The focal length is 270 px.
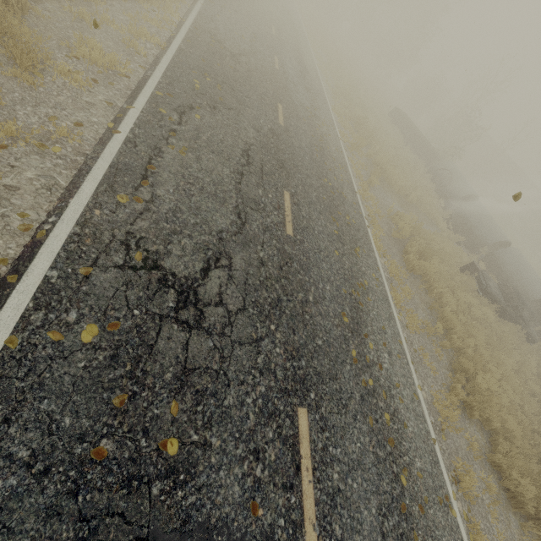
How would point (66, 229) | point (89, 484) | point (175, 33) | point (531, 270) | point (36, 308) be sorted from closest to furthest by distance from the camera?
point (89, 484)
point (36, 308)
point (66, 229)
point (175, 33)
point (531, 270)

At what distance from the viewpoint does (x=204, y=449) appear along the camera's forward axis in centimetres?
301

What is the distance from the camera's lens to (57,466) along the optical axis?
2354 millimetres

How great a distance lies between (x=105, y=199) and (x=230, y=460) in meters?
3.85

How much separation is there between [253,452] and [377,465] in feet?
7.59

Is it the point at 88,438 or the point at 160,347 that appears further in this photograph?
the point at 160,347

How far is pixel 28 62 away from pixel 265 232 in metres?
4.71

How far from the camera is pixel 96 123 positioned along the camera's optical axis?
187 inches

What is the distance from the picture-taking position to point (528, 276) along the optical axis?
1555 cm

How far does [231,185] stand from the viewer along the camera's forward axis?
5.73 meters

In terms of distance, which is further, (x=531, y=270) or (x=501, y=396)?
(x=531, y=270)

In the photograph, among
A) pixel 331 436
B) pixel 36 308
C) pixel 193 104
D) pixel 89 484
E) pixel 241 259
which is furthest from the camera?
pixel 193 104

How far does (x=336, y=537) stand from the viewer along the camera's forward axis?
334cm

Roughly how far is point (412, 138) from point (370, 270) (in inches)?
831

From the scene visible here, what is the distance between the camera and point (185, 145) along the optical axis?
559 centimetres

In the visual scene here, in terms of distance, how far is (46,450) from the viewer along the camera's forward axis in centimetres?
237

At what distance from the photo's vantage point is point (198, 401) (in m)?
3.22

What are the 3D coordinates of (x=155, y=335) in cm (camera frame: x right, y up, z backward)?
(-142, -80, -335)

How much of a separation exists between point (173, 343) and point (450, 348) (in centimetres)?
873

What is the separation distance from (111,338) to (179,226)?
6.66ft

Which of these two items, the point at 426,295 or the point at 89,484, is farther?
the point at 426,295

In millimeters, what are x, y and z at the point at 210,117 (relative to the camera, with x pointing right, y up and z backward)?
(-1494, 3793, -6688)

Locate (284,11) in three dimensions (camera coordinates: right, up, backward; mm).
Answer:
(1060, 19695, -20562)
